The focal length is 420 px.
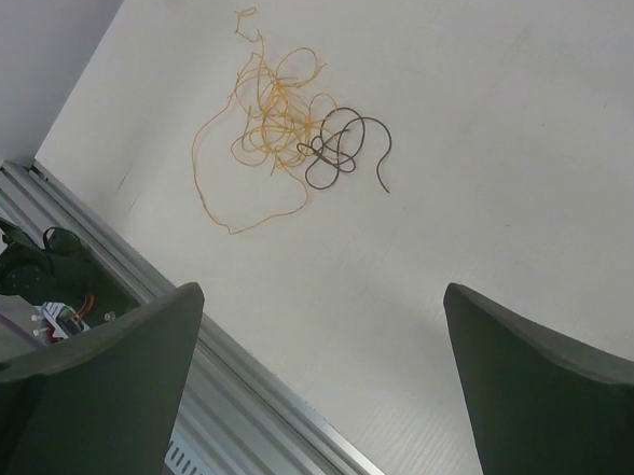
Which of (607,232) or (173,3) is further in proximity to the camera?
(173,3)

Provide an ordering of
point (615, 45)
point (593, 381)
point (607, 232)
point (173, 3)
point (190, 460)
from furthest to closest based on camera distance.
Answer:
1. point (173, 3)
2. point (190, 460)
3. point (615, 45)
4. point (607, 232)
5. point (593, 381)

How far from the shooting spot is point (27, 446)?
64 mm

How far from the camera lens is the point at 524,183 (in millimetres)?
399

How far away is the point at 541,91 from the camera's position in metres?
0.41

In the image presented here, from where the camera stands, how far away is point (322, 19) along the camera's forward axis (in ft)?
1.72

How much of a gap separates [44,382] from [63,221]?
2.215 feet

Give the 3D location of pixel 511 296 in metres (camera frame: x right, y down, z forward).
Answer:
(0.181, 0.054, 0.384)

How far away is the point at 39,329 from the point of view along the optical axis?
61.4 centimetres

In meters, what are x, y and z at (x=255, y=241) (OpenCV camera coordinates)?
(-0.073, 0.004, 0.500)

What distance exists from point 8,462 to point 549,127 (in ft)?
1.50

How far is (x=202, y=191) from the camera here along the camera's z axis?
0.54 m

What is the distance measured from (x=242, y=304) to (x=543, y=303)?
12.48 inches

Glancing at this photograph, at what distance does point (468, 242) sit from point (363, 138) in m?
0.16

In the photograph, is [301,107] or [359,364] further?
[301,107]

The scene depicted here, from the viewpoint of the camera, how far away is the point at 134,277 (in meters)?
0.57

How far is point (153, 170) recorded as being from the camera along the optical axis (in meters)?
0.58
